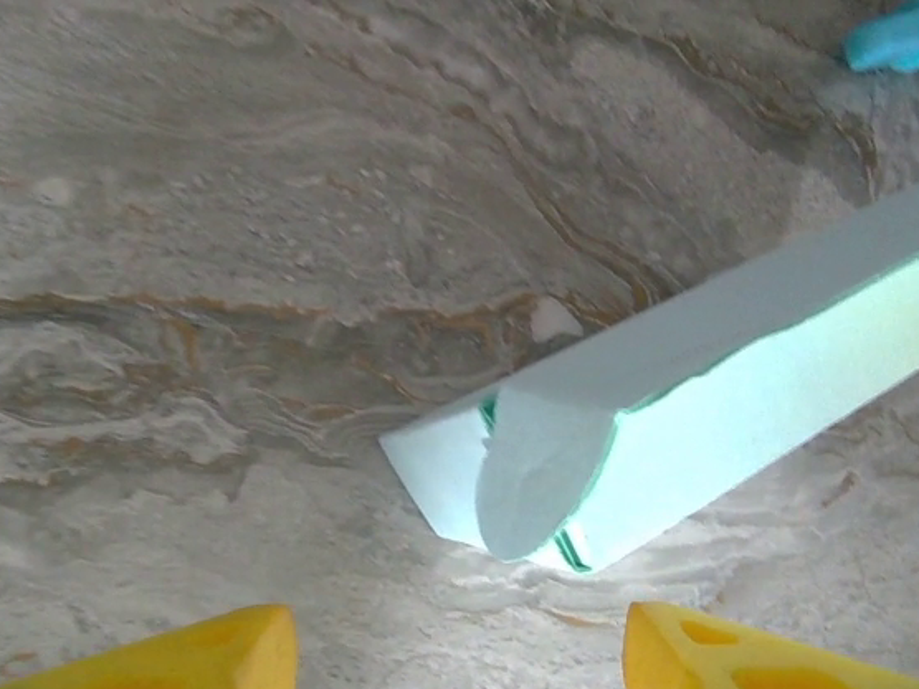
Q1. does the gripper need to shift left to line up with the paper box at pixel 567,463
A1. no

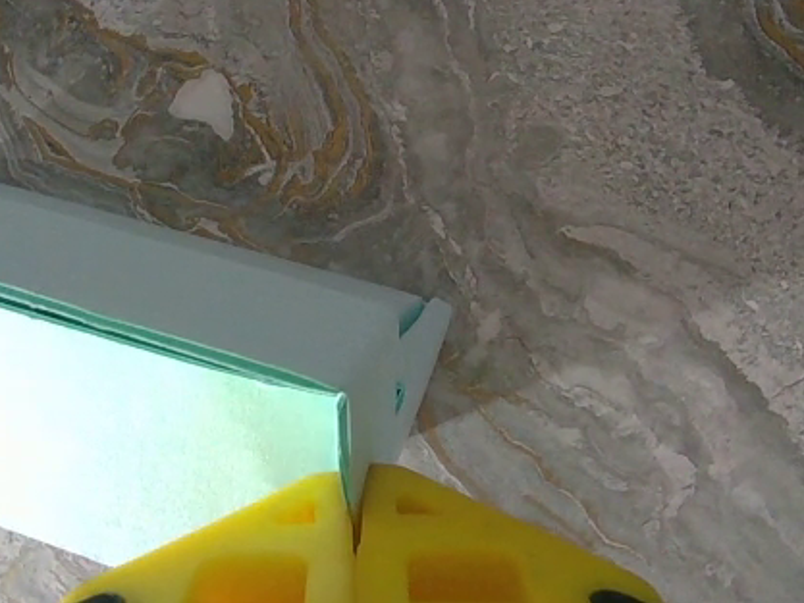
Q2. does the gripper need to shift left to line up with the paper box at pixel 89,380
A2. yes

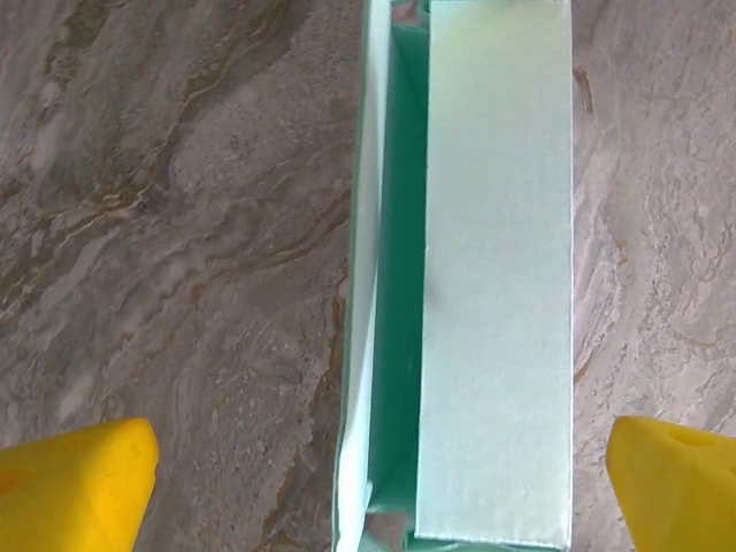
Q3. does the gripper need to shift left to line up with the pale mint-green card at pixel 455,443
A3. no

